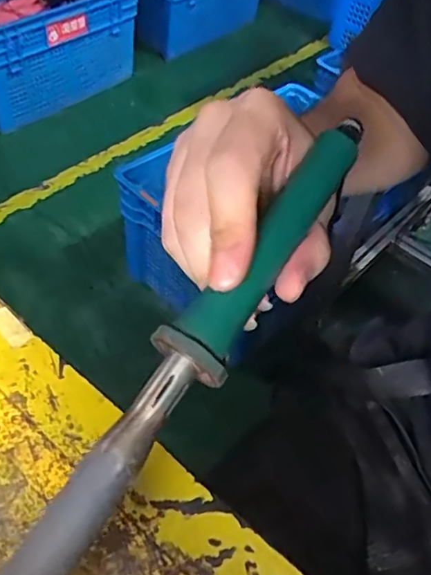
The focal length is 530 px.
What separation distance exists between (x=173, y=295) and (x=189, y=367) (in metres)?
0.98

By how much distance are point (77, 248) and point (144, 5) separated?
35.21 inches

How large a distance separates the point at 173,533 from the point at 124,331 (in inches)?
36.35

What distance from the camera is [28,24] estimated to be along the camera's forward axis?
1.40 m

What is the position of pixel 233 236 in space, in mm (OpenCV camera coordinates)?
(7, -19, 207)

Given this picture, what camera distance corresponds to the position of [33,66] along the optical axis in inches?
57.65

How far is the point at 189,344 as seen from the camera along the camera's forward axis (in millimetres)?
201

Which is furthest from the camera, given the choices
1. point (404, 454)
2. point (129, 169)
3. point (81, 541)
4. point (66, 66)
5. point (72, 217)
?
point (66, 66)

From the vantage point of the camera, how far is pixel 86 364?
1104 mm

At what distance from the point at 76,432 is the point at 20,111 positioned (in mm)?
1500

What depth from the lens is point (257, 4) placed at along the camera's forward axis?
2.06m

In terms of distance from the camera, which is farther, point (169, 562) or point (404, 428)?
point (404, 428)

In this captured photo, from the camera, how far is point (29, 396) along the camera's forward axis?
0.865ft

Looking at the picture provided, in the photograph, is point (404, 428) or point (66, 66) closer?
point (404, 428)

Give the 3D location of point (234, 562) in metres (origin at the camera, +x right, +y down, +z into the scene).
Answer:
(0.008, 0.117, 0.225)

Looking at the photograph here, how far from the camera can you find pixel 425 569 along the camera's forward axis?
31.2cm

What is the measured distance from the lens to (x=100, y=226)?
137.9 centimetres

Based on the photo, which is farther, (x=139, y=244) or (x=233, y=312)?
(x=139, y=244)

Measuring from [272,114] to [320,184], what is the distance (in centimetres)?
3.6

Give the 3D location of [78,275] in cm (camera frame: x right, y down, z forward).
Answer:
(-33.7, -3.0, 131.4)

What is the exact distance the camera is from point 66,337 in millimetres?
1104

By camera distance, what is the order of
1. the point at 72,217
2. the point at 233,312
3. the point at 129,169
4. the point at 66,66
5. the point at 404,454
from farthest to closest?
the point at 66,66, the point at 72,217, the point at 129,169, the point at 404,454, the point at 233,312

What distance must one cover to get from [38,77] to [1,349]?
4.681 ft
